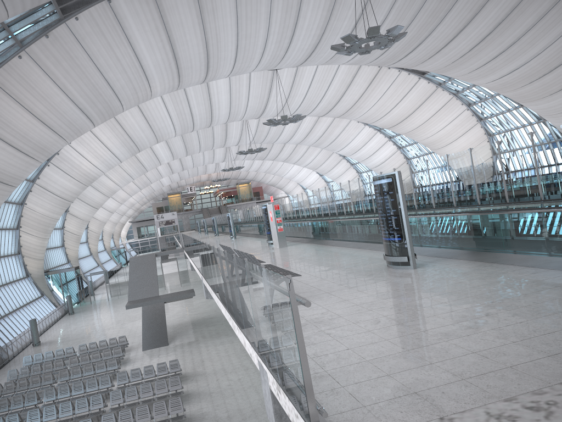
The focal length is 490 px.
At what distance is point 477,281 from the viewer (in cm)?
724

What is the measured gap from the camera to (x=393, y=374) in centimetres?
410

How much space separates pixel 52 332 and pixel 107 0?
25854 millimetres

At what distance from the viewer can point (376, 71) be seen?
155 ft

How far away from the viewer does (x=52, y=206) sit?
45360 mm

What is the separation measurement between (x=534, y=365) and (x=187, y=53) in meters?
28.4

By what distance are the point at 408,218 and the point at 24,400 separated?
720 inches

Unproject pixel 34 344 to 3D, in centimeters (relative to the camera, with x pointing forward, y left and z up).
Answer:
(3332, 1685, -915)

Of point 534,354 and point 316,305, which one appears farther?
point 316,305

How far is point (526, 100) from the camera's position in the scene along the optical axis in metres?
40.4

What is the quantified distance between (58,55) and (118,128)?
19.2 m

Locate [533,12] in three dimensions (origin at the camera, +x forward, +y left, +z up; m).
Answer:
(31.77, -16.50, 12.92)

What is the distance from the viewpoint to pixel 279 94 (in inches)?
1895

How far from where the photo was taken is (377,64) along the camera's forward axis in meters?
38.6

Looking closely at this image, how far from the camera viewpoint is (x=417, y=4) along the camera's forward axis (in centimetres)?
3038

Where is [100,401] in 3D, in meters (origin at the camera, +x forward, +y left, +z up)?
(18.62, 6.92, -7.28)

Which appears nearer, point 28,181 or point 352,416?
point 352,416

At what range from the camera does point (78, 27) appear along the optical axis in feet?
79.2

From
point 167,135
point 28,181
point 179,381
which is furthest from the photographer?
point 167,135

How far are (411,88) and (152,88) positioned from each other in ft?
93.9

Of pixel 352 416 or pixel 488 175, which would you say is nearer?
pixel 352 416

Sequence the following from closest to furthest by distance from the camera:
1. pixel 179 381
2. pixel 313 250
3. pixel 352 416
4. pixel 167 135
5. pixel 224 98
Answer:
1. pixel 352 416
2. pixel 313 250
3. pixel 179 381
4. pixel 224 98
5. pixel 167 135

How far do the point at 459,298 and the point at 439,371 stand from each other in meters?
2.57
